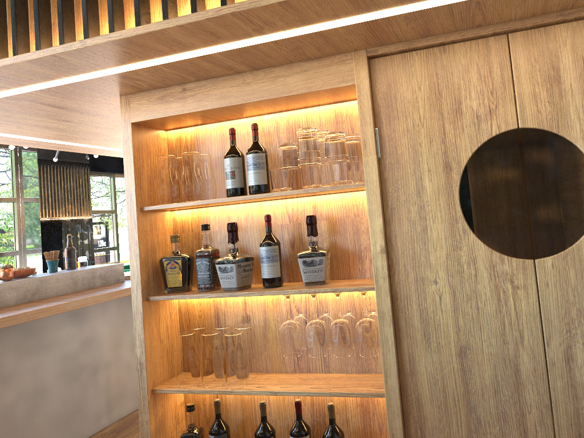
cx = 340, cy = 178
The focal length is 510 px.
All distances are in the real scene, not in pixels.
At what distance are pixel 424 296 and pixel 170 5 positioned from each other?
4.18ft

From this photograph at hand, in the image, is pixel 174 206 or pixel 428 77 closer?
pixel 428 77

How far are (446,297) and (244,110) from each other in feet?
3.65

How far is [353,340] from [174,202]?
3.08 ft

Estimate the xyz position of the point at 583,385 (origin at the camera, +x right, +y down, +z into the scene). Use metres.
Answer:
(0.78, 0.66, 1.62)

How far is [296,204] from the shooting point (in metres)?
2.18

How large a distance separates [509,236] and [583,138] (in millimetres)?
400

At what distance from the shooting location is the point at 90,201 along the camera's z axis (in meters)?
8.69

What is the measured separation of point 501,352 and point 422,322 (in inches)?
10.8

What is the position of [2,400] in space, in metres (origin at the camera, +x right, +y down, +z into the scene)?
(-2.05, 1.35, 3.08)

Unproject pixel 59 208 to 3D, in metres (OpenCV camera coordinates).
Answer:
(-4.47, 0.48, 8.06)

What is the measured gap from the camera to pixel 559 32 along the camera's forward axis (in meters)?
1.69

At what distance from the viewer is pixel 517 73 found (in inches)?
67.8

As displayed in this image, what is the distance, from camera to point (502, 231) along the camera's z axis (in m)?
1.73

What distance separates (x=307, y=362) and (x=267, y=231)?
0.58 meters

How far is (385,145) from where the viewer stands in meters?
1.85

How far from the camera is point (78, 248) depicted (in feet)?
27.3

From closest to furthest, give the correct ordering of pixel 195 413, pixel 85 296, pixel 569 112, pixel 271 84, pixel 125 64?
pixel 569 112 → pixel 125 64 → pixel 271 84 → pixel 195 413 → pixel 85 296

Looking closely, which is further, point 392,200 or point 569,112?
point 392,200

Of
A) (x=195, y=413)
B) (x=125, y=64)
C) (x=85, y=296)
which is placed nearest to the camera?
(x=125, y=64)

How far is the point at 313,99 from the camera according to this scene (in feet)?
6.73

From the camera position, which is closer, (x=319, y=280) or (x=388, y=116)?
(x=388, y=116)

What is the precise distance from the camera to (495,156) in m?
1.74
